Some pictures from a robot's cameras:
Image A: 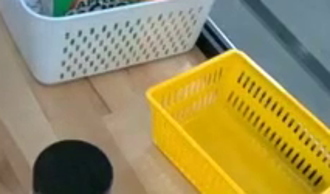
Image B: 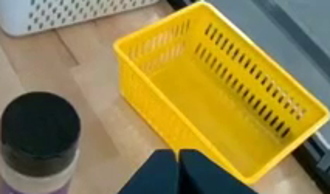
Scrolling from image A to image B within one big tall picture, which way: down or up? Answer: down
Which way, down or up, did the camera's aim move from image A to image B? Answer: down
